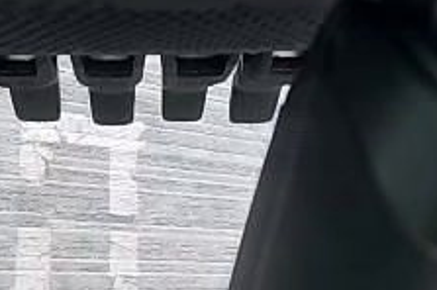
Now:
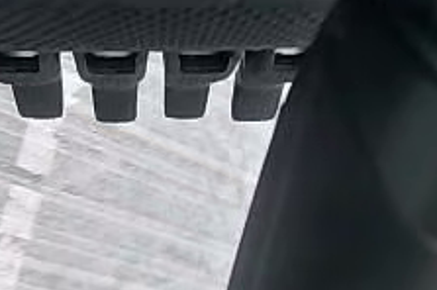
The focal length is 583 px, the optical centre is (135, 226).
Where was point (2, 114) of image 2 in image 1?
[86, 172]
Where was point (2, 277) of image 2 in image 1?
out of view
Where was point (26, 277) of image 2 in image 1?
out of view
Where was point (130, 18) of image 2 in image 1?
on the gripper
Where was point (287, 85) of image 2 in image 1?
on the gripper
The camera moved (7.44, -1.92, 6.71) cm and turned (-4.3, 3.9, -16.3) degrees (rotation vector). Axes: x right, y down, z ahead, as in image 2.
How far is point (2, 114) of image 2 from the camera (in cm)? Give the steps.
In image 1: (86, 172)
Lens distortion: small
Corrected for the turn = (86, 172) rotated by (4.3, -3.9, 16.3) degrees = (69, 110)
Disparity in x = 69 - 2 = 67 px
Pixels from centre = 69 - 135 = -66 px
Depth = (focal length × move right - pixels from centre × move ahead) / disparity = (583 × 7.44 - (-66) × 6.71) / 67 = (4337.52 - (-442.86)) / 67 = 4780.38 / 67 = 71.3 cm
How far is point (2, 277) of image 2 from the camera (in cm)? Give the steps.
In image 1: out of view, so can't triangulate
Depth ≈ 71.3 cm
